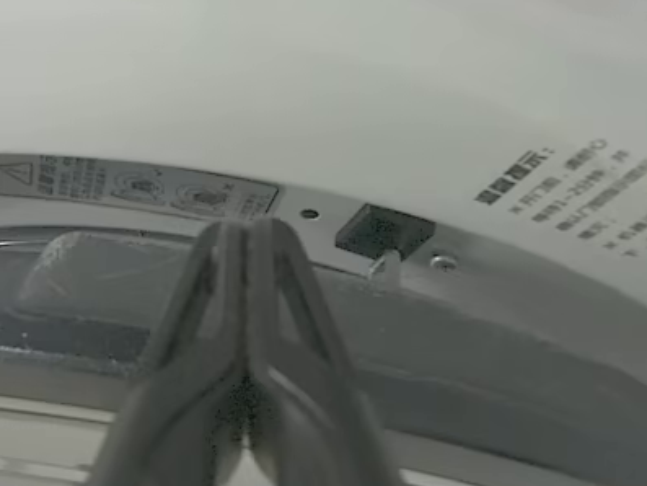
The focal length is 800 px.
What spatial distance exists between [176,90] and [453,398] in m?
0.09

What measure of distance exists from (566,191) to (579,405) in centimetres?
4.6

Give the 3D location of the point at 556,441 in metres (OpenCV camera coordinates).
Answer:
(0.048, 0.040, 0.179)

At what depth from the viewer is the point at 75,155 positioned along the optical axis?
189 mm

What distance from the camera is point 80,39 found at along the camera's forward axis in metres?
0.16

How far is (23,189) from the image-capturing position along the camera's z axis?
20.6 centimetres

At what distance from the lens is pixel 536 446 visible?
0.18 metres

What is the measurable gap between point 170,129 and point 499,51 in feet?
0.24

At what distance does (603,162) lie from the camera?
0.578ft

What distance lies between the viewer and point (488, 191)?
188 mm

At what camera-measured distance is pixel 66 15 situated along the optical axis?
151 mm

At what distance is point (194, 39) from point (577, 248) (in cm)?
10.8

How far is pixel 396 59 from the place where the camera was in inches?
6.15

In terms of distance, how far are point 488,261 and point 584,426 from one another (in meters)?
0.05

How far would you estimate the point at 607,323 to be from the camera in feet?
0.75

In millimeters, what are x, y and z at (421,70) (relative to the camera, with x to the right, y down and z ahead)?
(19, -34, 158)

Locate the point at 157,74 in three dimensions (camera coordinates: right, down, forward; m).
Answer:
(-0.035, -0.035, 0.164)
